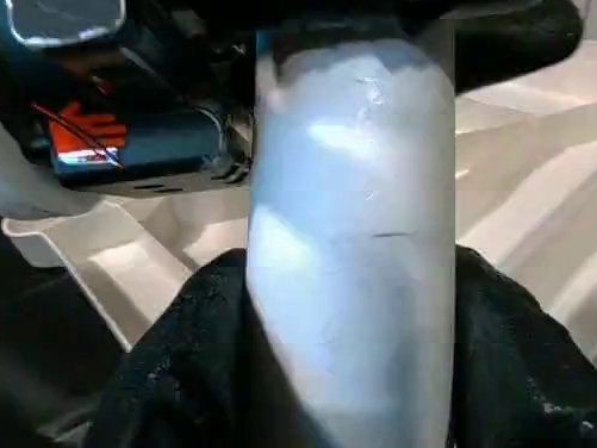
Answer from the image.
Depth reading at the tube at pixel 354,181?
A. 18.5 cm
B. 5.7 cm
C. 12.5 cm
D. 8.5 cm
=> D
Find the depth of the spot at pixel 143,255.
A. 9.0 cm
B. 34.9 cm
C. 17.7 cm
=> B
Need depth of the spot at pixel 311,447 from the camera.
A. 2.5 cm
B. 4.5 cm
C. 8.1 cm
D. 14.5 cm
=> C
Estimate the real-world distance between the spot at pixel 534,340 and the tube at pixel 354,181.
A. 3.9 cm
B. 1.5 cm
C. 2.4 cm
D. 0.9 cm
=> A
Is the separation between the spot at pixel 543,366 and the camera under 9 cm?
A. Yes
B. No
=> A
